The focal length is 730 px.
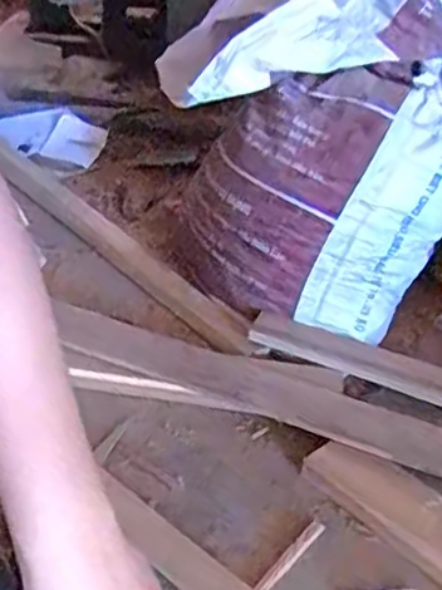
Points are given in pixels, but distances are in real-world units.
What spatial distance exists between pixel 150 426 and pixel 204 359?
0.099 meters

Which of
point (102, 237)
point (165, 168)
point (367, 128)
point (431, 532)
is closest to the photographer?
point (431, 532)

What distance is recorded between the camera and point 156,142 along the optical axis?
1353mm

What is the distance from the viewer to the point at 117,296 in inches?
39.06

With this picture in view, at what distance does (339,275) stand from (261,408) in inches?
7.28

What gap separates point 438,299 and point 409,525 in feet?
1.280

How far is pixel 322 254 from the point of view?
2.728 ft

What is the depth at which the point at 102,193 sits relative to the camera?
1.207 m

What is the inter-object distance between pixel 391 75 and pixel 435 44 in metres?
0.068

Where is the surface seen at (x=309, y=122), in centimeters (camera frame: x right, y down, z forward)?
(9.9, -19.3, 82.6)

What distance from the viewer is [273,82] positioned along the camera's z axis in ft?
2.763

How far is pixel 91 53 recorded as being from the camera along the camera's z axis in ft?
5.496

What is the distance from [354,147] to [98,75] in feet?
3.053

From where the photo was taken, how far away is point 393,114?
78.6 centimetres

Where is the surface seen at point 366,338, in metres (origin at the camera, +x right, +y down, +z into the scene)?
(0.170, 0.051, 0.854)

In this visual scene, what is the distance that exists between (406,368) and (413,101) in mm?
289

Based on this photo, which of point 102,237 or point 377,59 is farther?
point 102,237

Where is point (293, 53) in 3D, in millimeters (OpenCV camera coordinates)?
(80, -267, 818)

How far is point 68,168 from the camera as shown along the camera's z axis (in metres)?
1.299

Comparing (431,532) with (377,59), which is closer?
(431,532)

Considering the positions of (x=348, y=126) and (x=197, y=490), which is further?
(x=348, y=126)

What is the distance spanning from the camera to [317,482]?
0.702 meters

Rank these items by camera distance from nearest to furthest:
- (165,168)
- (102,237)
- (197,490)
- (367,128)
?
(197,490), (367,128), (102,237), (165,168)
